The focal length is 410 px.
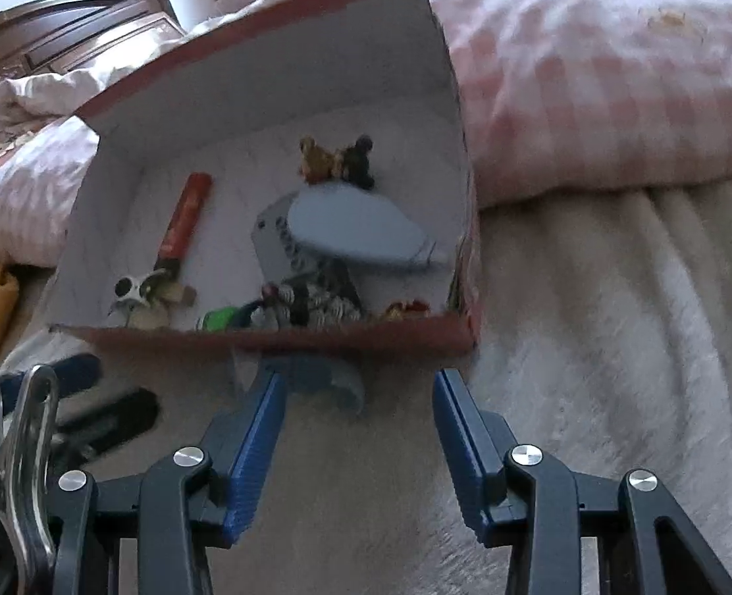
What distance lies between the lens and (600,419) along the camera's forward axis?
131 mm

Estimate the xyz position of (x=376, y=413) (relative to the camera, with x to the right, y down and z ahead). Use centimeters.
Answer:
(0.4, 4.9, 16.4)

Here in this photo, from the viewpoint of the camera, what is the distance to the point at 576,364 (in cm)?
14.9

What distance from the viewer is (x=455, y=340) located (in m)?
0.156

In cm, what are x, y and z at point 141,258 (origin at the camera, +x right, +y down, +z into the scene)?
(-16.6, -2.7, 26.6)

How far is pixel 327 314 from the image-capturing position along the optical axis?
0.166m

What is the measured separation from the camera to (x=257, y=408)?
9.9 cm

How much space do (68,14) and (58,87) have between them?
930 millimetres

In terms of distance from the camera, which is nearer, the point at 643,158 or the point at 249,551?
the point at 249,551

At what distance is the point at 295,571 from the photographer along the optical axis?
0.125m

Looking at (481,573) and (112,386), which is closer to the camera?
(481,573)

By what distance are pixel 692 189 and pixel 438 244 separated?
0.160 metres

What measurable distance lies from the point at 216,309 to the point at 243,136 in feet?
0.441

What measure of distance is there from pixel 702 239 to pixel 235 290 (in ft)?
0.843

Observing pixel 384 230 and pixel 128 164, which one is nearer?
pixel 384 230

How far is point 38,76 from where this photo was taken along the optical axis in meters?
0.564

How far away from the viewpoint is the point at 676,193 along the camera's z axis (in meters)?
0.174

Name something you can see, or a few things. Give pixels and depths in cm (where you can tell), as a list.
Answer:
- red tube (186, 214): 25.0 cm
- red-rimmed cardboard box (293, 69): 21.6 cm
- wooden headboard (51, 31)
- small figurine (338, 158): 19.8 cm
- pink checked quilt (655, 62): 16.0 cm
- white fleece blanket (655, 359): 13.0 cm
